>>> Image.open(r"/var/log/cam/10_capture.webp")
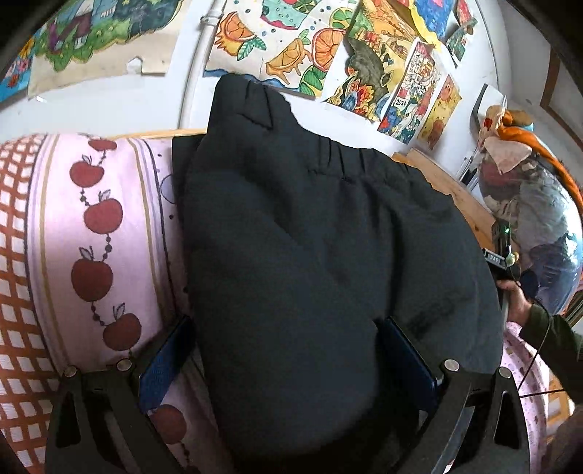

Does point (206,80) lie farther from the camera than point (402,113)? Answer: No
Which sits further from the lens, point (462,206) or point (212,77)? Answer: Point (462,206)
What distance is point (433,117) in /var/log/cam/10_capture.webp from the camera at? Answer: ~0.667 meters
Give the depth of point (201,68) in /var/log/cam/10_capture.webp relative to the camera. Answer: ~0.248 meters
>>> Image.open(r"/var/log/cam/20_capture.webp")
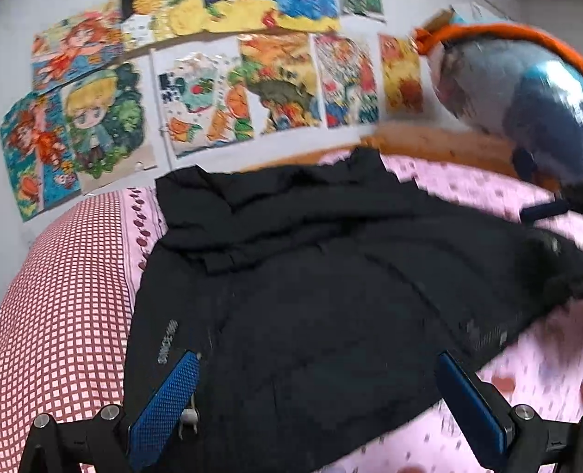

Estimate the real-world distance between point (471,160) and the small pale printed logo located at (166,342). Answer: ~0.841 meters
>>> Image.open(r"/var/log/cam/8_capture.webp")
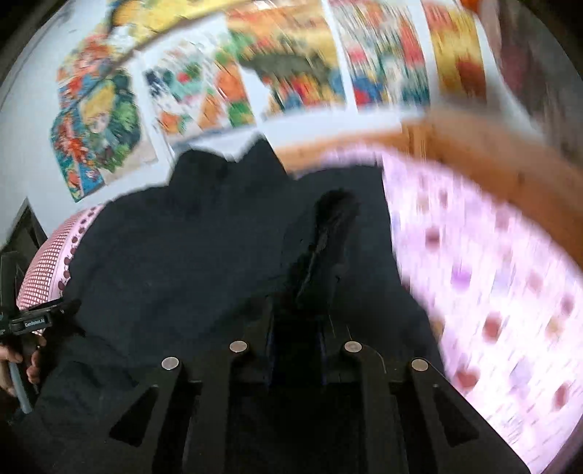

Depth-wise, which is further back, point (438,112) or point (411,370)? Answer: Point (438,112)
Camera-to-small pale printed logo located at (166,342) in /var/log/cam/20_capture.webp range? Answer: ~0.207 meters
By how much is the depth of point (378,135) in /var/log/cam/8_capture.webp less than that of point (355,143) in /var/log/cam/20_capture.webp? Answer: 0.537 meters
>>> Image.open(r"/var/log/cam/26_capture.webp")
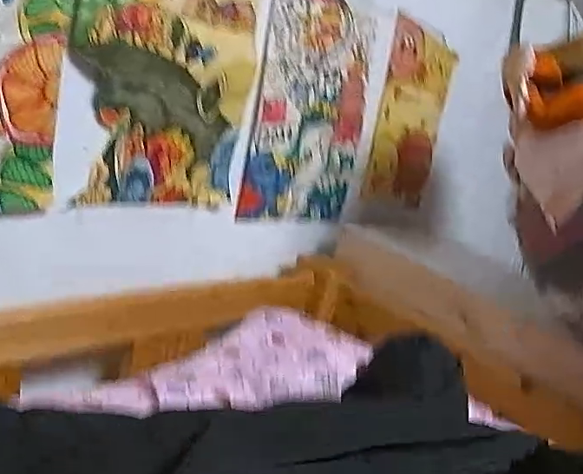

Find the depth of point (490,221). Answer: ~1.508 meters
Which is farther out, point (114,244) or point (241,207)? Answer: Point (241,207)
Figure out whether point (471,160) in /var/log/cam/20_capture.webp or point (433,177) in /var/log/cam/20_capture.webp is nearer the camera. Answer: Point (433,177) in /var/log/cam/20_capture.webp
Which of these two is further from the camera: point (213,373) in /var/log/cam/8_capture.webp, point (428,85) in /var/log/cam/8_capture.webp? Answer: Point (428,85) in /var/log/cam/8_capture.webp
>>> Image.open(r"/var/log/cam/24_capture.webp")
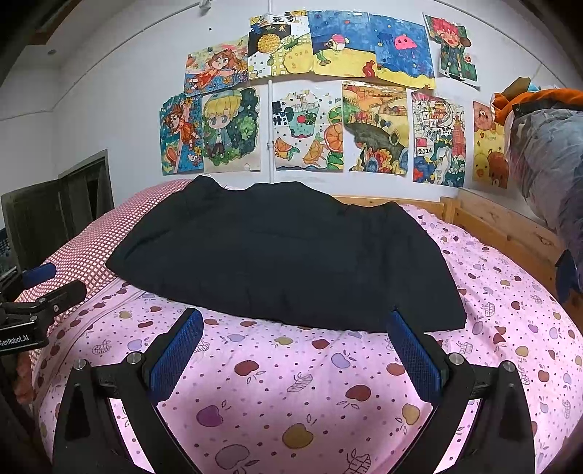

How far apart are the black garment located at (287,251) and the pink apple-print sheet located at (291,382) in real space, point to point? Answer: ~0.162 meters
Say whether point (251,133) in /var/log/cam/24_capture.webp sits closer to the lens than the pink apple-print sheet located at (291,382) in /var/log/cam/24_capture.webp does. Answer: No
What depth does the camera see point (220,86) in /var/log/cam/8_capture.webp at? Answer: ~0.458 meters
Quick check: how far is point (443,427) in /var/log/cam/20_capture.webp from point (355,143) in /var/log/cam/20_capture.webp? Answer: ~1.040 meters
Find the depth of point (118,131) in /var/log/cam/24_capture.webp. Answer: ~0.866 meters
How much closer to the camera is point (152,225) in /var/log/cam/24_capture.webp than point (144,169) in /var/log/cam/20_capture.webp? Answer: 0.429 meters
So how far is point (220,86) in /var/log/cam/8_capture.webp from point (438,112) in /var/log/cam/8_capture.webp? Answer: ~0.562 meters
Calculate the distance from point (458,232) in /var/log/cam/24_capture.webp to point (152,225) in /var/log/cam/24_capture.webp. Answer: ~0.635 meters
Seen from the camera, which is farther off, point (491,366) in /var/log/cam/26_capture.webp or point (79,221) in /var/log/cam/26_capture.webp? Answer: Point (491,366) in /var/log/cam/26_capture.webp
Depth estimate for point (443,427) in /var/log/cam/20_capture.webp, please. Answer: ~0.136 meters
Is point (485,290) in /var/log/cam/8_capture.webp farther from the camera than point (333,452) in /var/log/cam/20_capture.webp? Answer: Yes
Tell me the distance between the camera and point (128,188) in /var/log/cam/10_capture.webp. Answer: ~0.094 meters
